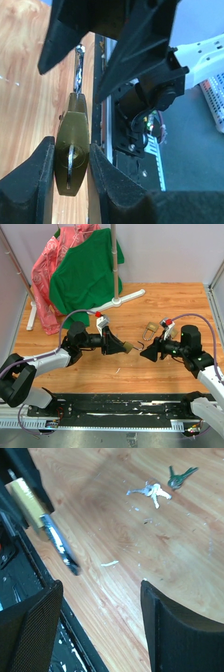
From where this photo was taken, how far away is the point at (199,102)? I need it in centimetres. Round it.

Roughly 80 cm

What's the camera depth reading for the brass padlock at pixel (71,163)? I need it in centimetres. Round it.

Roughly 12 cm

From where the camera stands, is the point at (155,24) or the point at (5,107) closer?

The point at (155,24)

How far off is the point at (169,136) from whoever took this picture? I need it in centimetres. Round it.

Roughly 59 cm

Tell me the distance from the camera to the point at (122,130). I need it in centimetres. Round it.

Roughly 49 cm

